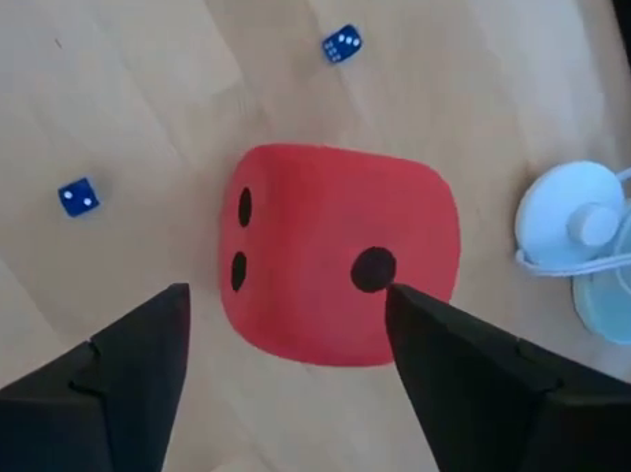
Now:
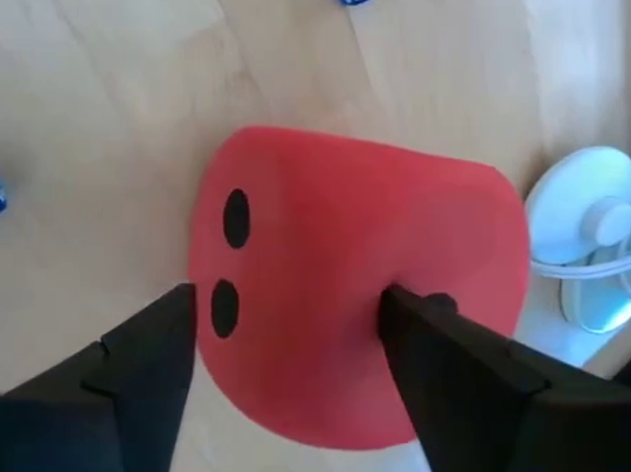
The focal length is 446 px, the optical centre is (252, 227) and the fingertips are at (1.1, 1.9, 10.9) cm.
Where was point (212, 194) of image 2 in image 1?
[232, 194]
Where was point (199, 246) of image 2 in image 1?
[225, 230]
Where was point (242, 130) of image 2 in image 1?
[256, 150]
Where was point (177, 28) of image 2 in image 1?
[210, 87]
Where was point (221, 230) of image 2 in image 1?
[236, 217]
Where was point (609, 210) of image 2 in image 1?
[590, 214]
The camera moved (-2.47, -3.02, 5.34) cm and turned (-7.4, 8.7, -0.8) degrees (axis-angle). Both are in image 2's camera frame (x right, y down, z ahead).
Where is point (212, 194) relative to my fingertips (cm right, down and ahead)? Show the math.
Match in image 1: (232, 194)
Lens distortion: small
With the camera's turn undone = (232, 194) rotated by (7.4, -8.7, 0.8) degrees = (163, 133)
Shift in y = 133 − 194 = -61 px
Pixels from centre = 133 − 227 = -94 px
Depth = (focal length × move down − pixels from centre × move ahead) / shift = (446 × (-3.02) − (-94) × 5.34) / (-61) = (-1346.92 − (-501.96)) / (-61) = -844.96 / (-61) = 13.9 cm
Right of the camera = (x − centre x) × depth / focal length = (212 − 252) × 13.9 / 446 = -1.2 cm
Down from the camera = (y − centre y) × depth / focal length = (194 − 227) × 13.9 / 446 = -1.0 cm
Offset = (right, down, depth) − fingertips = (-1.2, -1.0, 13.9) − (1.1, 1.9, 10.9) = (-2.3, -2.9, 3.0) cm
Between the fingers? no
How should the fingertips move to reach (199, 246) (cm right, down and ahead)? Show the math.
Match in image 1: (225, 230)
Lens distortion: small
With the camera's turn undone = (225, 230) rotated by (7.4, -8.7, 0.8) degrees = (156, 171)
Shift in y = 171 − 246 = -75 px
Pixels from centre = 171 − 227 = -56 px
Depth = (focal length × move down − pixels from centre × move ahead) / shift = (446 × (-3.02) − (-56) × 5.34) / (-75) = (-1346.92 − (-299.04)) / (-75) = -1047.88 / (-75) = 14.0 cm
Right of the camera = (x − centre x) × depth / focal length = (199 − 252) × 14.0 / 446 = -1.7 cm
Down from the camera = (y − centre y) × depth / focal length = (246 − 227) × 14.0 / 446 = 0.6 cm
Offset = (right, down, depth) − fingertips = (-1.7, 0.6, 14.0) − (1.1, 1.9, 10.9) = (-2.8, -1.3, 3.1) cm
Between the fingers? no
